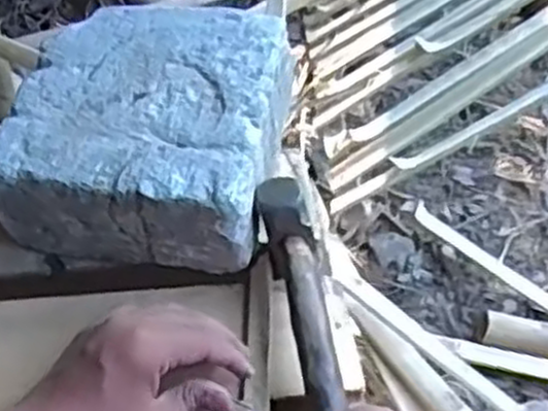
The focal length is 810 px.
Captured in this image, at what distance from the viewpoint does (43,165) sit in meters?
0.546

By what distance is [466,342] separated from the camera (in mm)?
963

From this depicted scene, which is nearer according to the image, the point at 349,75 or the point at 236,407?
the point at 236,407

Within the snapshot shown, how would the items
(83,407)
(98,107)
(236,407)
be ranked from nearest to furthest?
1. (83,407)
2. (236,407)
3. (98,107)

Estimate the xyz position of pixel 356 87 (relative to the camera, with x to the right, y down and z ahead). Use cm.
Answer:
(10.4, -15.4, 108.8)

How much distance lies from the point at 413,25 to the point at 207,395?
722mm

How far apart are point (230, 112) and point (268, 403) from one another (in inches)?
7.85

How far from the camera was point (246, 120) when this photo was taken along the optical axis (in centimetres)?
57.1

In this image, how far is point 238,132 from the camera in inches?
22.09

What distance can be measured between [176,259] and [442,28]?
581 millimetres

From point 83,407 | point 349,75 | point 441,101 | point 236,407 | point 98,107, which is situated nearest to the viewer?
point 83,407

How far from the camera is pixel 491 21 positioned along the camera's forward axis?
39.20 inches

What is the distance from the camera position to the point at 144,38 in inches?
24.55

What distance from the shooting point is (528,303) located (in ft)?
3.308

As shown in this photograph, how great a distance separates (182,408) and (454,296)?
1.828 ft

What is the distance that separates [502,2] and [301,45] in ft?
1.028

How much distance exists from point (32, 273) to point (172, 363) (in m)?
0.177

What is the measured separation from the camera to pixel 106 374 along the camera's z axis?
0.468m

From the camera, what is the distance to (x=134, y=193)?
540mm

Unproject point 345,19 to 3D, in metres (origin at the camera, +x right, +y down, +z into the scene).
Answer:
(0.100, -0.269, 1.206)

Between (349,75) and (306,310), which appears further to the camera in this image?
(349,75)

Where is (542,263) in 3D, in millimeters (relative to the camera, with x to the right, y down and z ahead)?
(313, 69, 1035)
